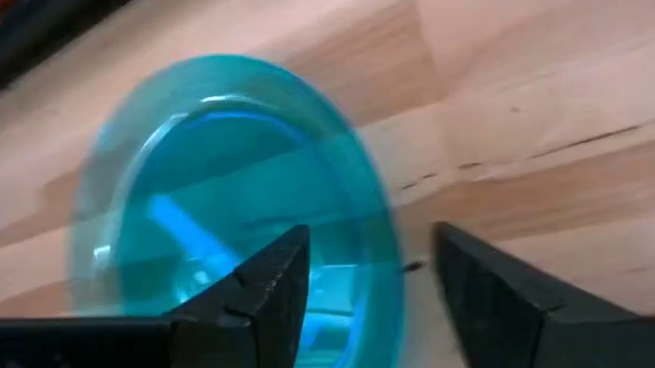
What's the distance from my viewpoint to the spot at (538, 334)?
About 5.9 centimetres
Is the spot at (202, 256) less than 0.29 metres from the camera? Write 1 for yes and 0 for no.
1
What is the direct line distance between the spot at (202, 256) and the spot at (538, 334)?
About 13.1 centimetres
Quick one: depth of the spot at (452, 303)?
About 9.4 centimetres
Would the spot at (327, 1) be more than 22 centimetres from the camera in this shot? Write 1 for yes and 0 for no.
0
